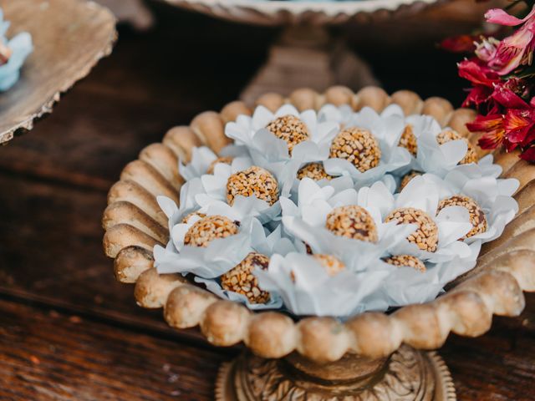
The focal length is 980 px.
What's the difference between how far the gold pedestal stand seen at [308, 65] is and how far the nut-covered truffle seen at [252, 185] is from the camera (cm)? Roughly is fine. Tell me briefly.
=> I'd say 31 cm.
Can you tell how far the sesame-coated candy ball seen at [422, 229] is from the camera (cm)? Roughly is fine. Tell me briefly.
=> I'd say 50 cm.
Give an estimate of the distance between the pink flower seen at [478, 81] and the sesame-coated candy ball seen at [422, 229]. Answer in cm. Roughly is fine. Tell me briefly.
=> roughly 12 cm
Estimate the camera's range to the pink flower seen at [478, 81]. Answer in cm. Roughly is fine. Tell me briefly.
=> Somewhere near 57 cm.
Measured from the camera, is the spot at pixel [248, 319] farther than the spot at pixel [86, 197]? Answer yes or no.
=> No.
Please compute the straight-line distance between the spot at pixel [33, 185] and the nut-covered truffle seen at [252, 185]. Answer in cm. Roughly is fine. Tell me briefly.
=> About 34 cm.
